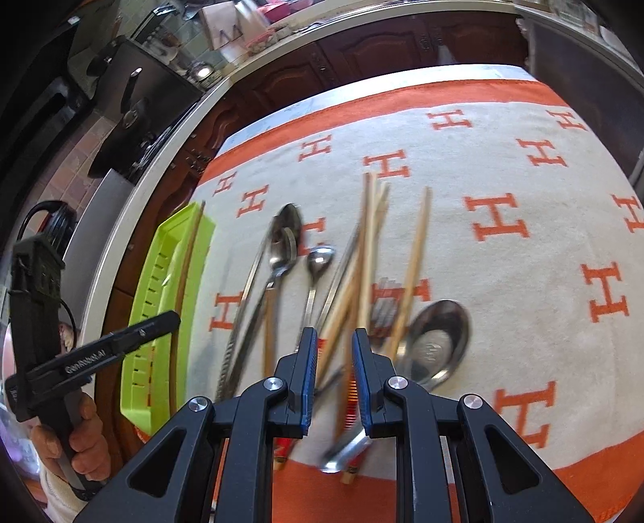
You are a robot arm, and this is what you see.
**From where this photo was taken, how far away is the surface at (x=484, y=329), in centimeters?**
13.7 cm

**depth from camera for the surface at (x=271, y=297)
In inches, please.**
8.1 in

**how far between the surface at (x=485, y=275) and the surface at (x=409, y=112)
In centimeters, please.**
23.3 cm

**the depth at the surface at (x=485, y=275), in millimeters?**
150 mm

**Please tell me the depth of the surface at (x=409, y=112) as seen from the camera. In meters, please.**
0.254 m

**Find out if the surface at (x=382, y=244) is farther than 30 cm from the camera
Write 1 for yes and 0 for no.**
0

